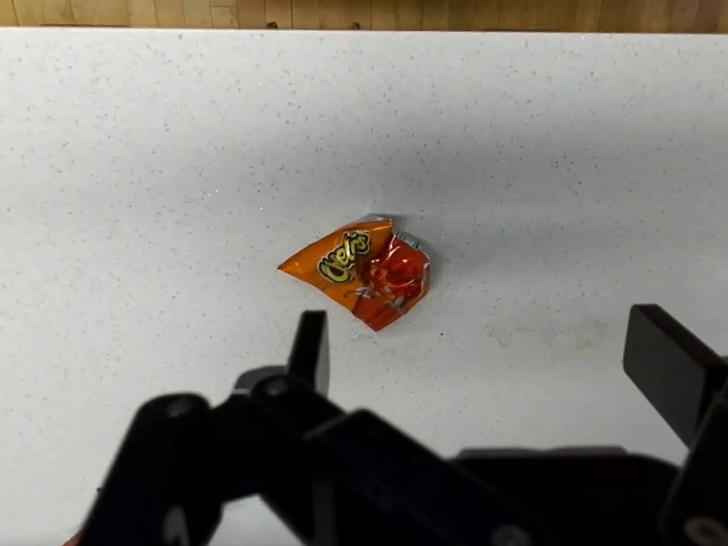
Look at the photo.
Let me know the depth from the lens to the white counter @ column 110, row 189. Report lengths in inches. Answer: 19.2
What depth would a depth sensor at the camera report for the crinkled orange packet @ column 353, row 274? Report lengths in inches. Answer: 19.3
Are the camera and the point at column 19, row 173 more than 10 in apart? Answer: yep
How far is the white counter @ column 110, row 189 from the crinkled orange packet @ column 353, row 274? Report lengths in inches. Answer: 8.9
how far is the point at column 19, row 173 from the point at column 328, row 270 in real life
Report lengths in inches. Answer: 10.9
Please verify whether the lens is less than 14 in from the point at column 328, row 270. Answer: nope
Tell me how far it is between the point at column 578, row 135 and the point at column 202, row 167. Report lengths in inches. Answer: 13.2
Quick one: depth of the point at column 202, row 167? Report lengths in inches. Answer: 19.1
